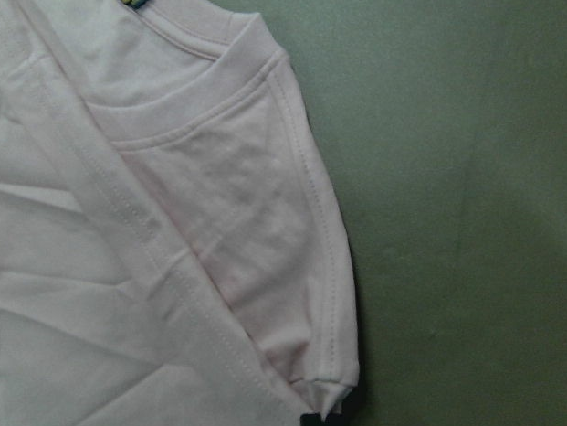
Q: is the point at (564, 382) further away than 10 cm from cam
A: yes
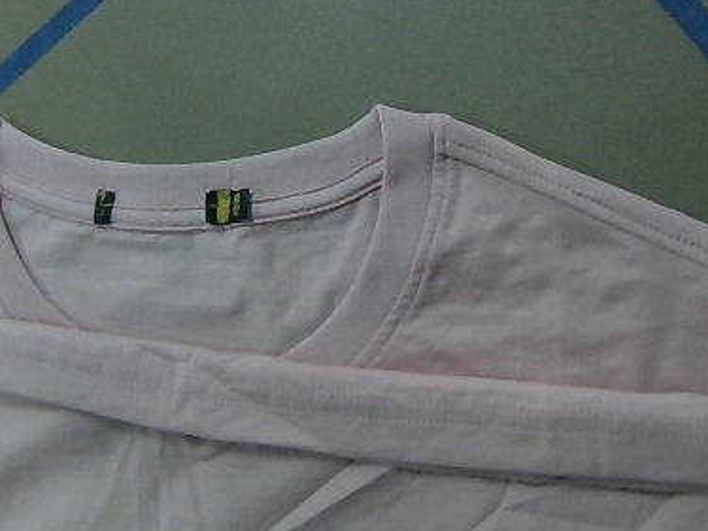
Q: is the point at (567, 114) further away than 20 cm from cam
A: yes
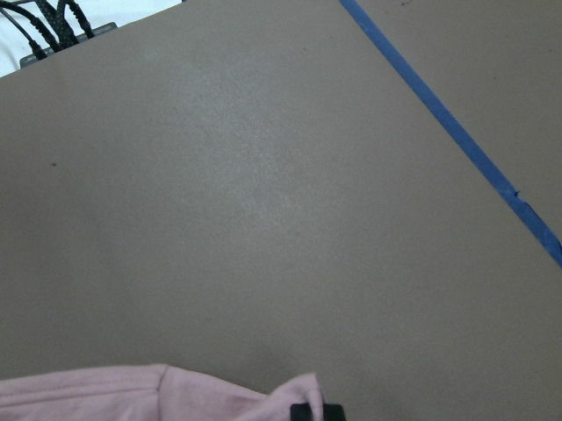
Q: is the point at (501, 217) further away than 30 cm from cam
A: no
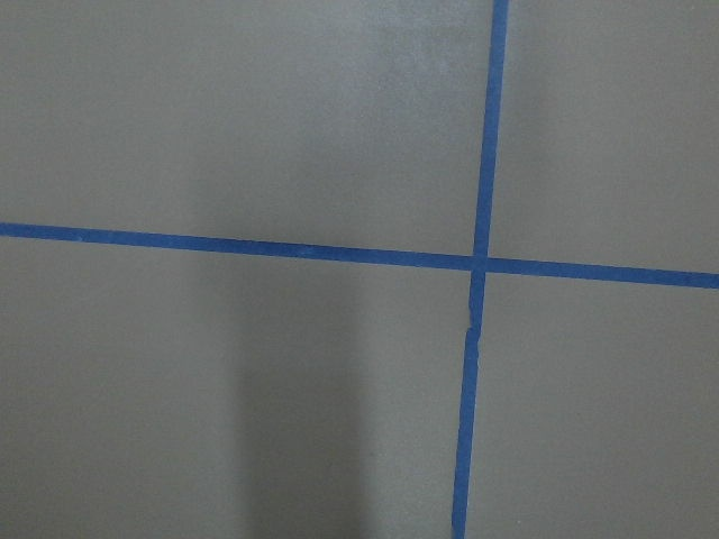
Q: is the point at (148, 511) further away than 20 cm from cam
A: yes
